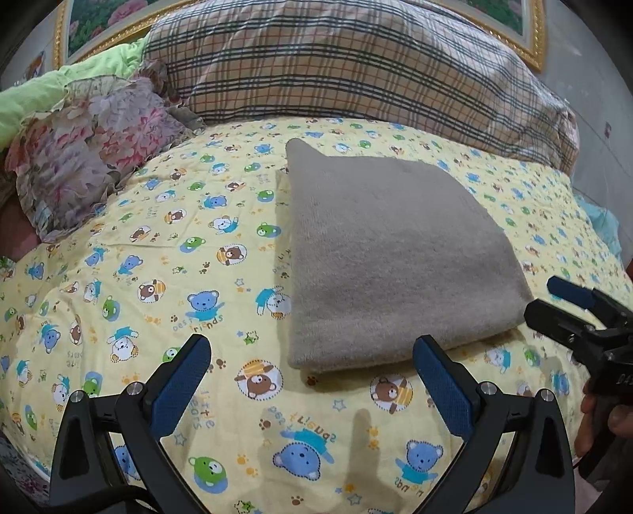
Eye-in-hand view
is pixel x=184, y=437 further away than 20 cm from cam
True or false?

False.

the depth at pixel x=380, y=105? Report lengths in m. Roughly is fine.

0.47 m.

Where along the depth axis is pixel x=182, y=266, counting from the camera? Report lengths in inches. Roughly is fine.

9 in.

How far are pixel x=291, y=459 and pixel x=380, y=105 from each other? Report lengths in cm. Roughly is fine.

64 cm.

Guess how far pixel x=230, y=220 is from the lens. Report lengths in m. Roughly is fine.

0.29 m.

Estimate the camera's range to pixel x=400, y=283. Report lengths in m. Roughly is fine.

0.17 m.

